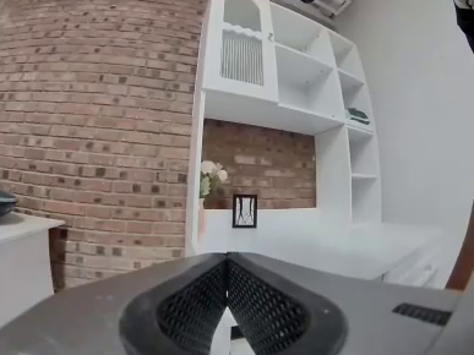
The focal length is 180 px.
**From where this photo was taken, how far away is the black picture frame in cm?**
84.8 cm

